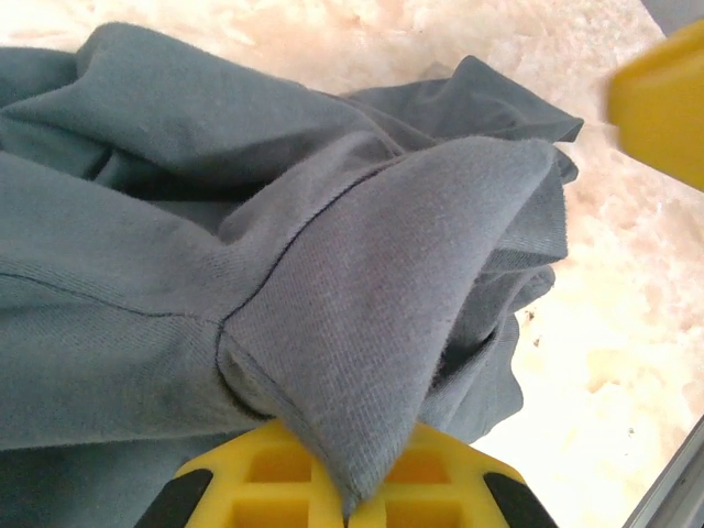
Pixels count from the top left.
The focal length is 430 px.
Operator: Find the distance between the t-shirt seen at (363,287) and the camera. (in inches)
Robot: 2.6 inches.
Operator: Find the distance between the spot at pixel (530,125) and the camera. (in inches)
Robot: 10.1 inches.
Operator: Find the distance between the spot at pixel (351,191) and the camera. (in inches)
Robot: 3.1 inches.
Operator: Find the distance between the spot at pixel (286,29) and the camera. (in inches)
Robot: 10.6 inches.
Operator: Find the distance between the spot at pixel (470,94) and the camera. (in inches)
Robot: 11.0 inches.
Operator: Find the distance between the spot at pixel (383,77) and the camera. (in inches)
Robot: 11.3 inches.
